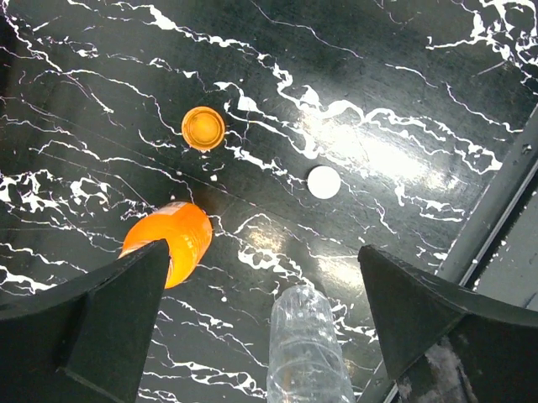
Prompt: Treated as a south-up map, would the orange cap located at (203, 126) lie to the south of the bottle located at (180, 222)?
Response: Yes

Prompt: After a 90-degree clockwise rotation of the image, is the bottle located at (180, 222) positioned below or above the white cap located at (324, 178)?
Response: Above

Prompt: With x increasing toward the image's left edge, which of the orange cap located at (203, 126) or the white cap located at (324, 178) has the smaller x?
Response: The white cap

